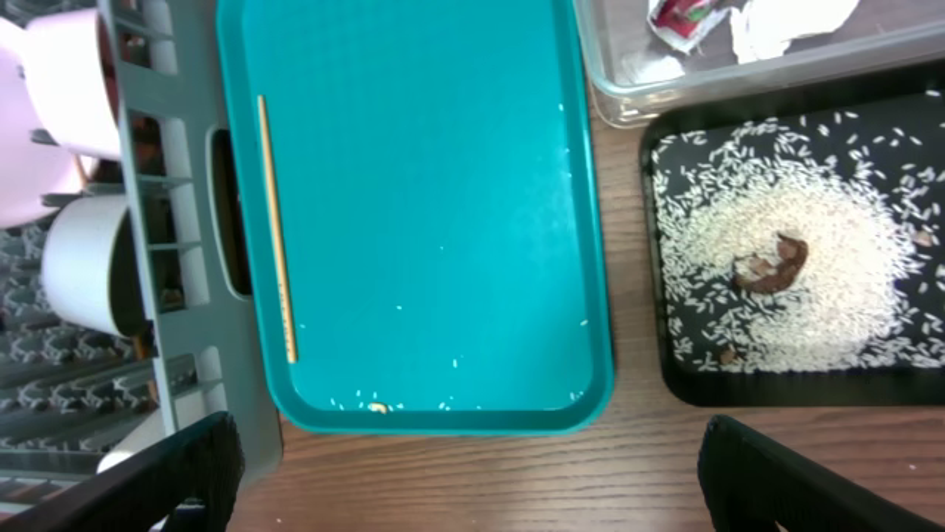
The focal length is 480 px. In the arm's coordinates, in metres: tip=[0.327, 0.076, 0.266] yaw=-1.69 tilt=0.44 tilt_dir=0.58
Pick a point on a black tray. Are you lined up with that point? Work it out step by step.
Black tray: at (897, 384)
Where the gripper would land: (575, 279)
Error right in the picture: about 0.197 m
Error up in the picture: about -0.056 m
Picture right, in the arm's axes = (cos(yaw), sin(yaw)) = (cos(-1.69), sin(-1.69)) = (-0.119, -0.993)
Picture up, in the arm's axes = (-sin(yaw), cos(yaw)) = (0.993, -0.119)
Move = error right * picture right + error up * picture up = 0.197 * (-0.119, -0.993) + (-0.056) * (0.993, -0.119) = (-0.079, -0.189) m
Goal = tip + move = (0.327, 0.076) + (-0.079, -0.189) = (0.248, -0.113) m
Distance to move = sqrt((-0.079)^2 + (-0.189)^2) = 0.205 m
Lined up (within 0.02 m)? 0.205 >= 0.02, so no
